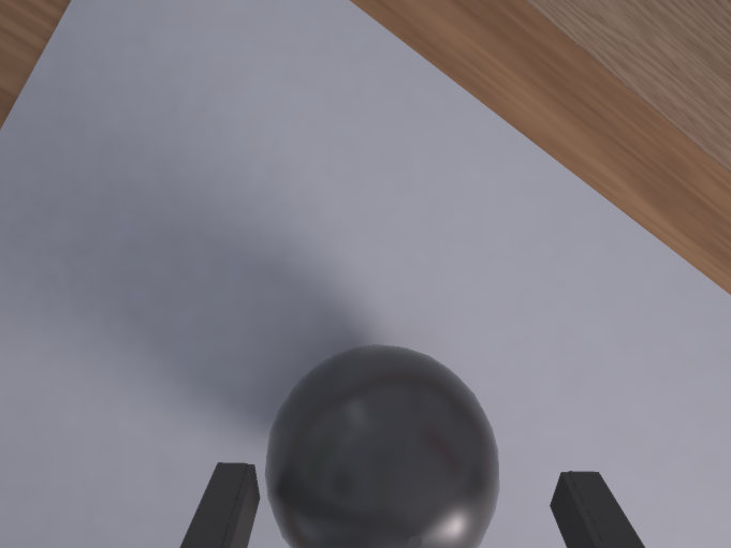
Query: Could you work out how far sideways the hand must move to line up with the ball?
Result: 0.006m to the left.
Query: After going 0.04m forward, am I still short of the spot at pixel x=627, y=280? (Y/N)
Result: Y.
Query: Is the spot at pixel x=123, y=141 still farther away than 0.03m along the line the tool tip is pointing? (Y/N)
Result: Y.
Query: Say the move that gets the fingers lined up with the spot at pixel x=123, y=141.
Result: You'd go 0.085m to the left and 0.072m up.
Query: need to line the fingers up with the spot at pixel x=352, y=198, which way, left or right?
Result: Should be left.
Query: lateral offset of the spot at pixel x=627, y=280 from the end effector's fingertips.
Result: Roughly 0.093m to the right.
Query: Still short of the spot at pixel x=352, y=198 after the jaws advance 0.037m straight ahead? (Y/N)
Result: Y.
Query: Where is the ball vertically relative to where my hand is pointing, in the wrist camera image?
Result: Approximately 0.014m up.
